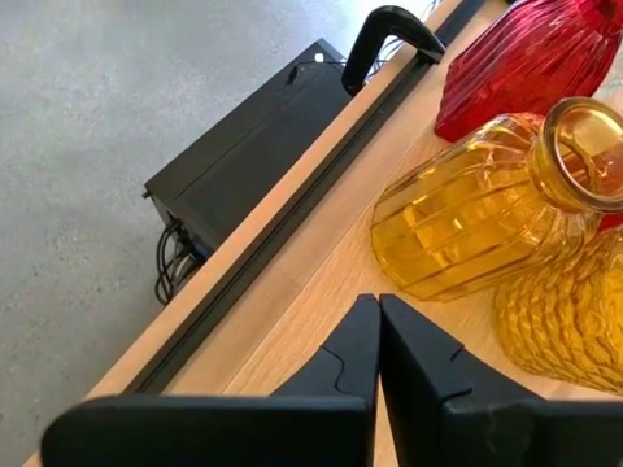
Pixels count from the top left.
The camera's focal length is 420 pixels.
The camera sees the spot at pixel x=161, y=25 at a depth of 130 centimetres.
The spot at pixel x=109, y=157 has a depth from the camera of 116 centimetres.
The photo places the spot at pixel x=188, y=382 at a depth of 31 centimetres.
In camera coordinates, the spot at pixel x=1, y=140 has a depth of 112 centimetres.
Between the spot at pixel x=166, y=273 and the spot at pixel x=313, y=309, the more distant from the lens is the spot at pixel x=166, y=273.
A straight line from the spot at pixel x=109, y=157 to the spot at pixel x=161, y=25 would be 46 centimetres long.
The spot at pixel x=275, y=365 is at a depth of 18 centimetres.
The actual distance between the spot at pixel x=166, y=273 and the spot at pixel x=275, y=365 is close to 68 centimetres.
